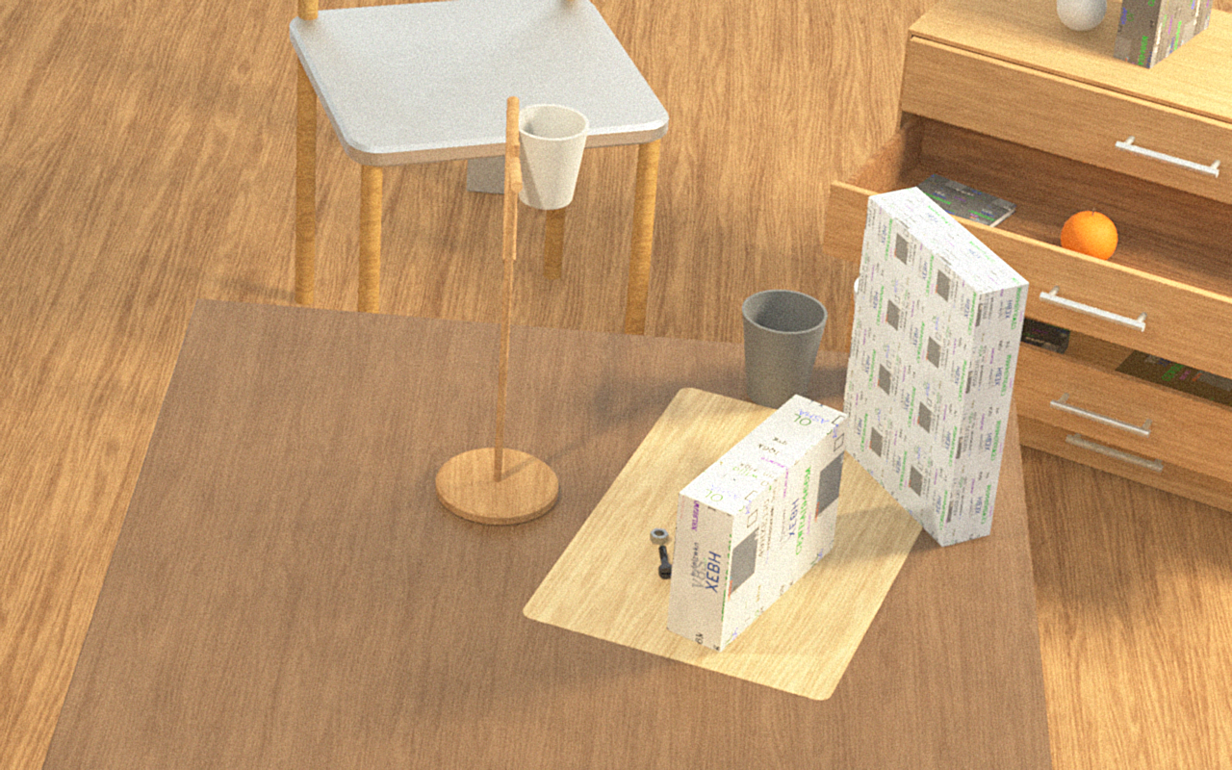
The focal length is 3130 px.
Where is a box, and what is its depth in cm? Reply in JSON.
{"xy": [932, 364], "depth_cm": 301.8}
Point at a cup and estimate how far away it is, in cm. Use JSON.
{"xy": [781, 344], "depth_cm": 320.9}
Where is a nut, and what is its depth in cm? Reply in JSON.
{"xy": [658, 536], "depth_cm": 303.9}
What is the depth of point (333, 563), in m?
2.98
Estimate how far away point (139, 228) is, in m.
4.74
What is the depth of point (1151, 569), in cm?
414.8
